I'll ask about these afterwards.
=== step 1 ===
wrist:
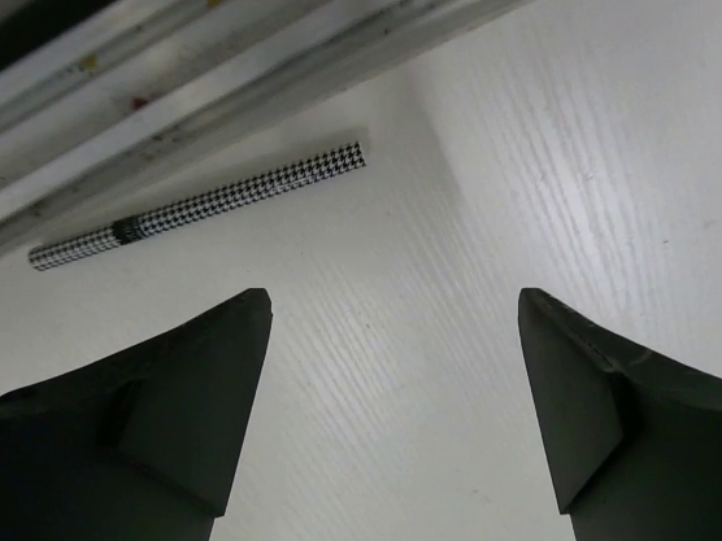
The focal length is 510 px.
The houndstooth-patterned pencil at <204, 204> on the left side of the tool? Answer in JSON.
{"value": true}

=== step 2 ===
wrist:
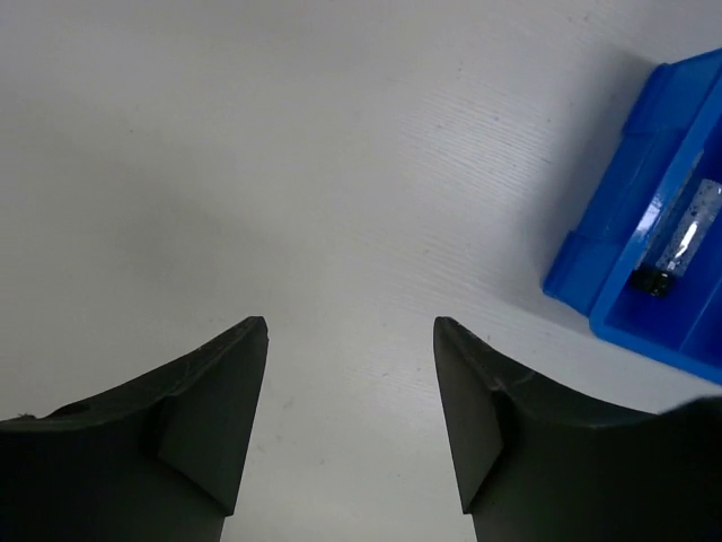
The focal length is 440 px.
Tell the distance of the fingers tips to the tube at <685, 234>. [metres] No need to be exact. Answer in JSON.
{"value_m": 0.30}

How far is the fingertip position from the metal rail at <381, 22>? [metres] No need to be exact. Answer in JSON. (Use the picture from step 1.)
{"value_m": 0.10}

